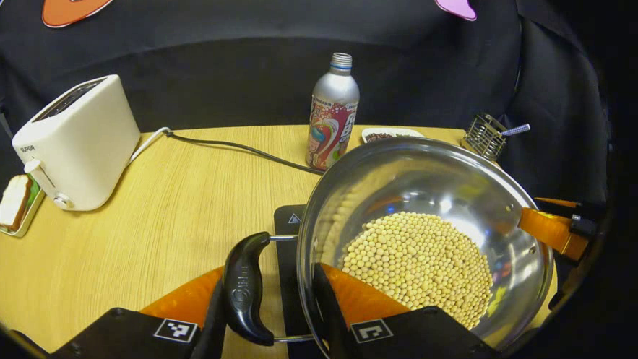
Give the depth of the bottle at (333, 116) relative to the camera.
About 27.3 cm

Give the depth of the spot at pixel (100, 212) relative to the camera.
About 21.1 cm

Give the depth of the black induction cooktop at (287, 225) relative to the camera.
About 25.8 cm

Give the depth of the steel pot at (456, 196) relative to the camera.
About 23.2 cm

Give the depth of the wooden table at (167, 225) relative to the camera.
About 23.1 cm

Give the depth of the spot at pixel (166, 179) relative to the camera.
About 28.4 cm

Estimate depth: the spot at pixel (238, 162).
About 33.6 cm

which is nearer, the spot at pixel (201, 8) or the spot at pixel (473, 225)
The spot at pixel (473, 225)

